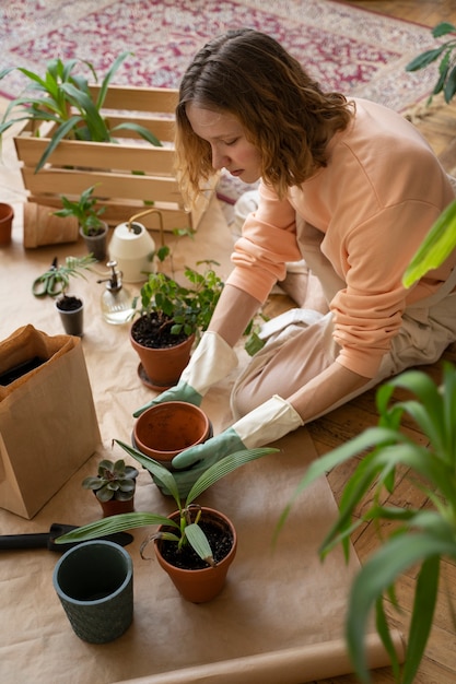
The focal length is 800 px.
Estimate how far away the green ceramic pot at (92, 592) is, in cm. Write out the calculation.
Edge pixels: (94, 540), (94, 644)
Physical span ≈ 18.6 cm
Span in pixels = 644 - 540 = 104 px
Depth = focal length · physical span / span in pixels = 800 · 18.6 / 104 = 143.1 cm
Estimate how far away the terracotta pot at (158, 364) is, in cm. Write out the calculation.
Edge pixels: (130, 341), (193, 341)
Physical span ≈ 15.4 cm
Span in pixels = 193 - 130 = 63 px
Depth = focal length · physical span / span in pixels = 800 · 15.4 / 63 = 195.6 cm
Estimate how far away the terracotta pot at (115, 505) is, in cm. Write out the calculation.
Edge pixels: (96, 500), (134, 499)
Physical span ≈ 7.6 cm
Span in pixels = √((134 - 96)² + (500 - 499)²) = 38 px
Depth = focal length · physical span / span in pixels = 800 · 7.6 / 38 = 160.0 cm
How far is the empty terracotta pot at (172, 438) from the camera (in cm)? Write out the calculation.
Edge pixels: (141, 452), (199, 407)
Physical span ≈ 15.8 cm
Span in pixels = √((199 - 141)² + (452 - 407)²) = 73 px
Depth = focal length · physical span / span in pixels = 800 · 15.8 / 73 = 173.2 cm
